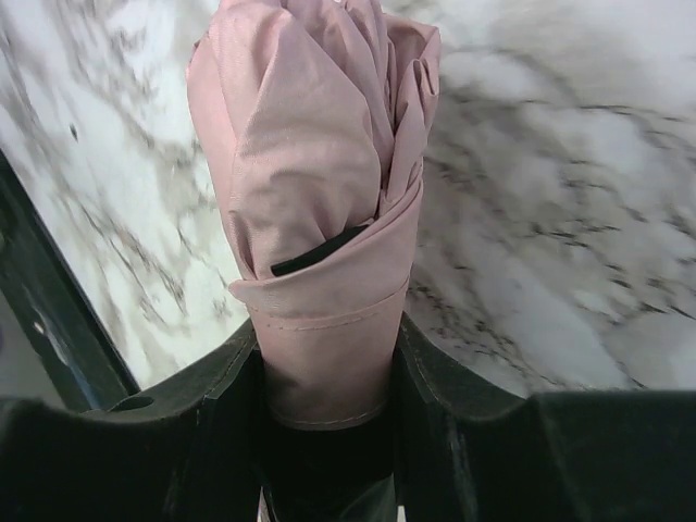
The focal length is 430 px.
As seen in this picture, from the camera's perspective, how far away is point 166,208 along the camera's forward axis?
26.6cm

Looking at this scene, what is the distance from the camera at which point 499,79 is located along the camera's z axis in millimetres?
146

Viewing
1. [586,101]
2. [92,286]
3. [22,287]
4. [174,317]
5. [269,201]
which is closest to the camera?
[269,201]

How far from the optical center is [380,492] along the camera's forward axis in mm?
119

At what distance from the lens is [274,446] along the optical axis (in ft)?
0.37

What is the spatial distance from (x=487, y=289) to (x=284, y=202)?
0.11 m

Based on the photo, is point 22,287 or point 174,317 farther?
point 22,287

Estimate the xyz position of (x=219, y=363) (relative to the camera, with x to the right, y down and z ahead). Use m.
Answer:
(-0.029, 0.022, 0.095)

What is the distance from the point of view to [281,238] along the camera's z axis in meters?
0.09

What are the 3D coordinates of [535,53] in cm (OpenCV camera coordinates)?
(6.1, -6.9, 13.9)

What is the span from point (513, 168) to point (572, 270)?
41 mm

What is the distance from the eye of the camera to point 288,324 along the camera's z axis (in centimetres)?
9.6

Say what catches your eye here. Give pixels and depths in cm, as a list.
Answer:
- umbrella (317, 218): 8.9 cm

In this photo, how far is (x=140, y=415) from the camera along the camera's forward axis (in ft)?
0.20

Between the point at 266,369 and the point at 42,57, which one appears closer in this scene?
the point at 266,369

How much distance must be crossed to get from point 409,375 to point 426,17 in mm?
132

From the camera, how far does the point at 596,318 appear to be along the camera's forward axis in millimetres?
147

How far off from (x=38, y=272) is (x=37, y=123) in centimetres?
14.2
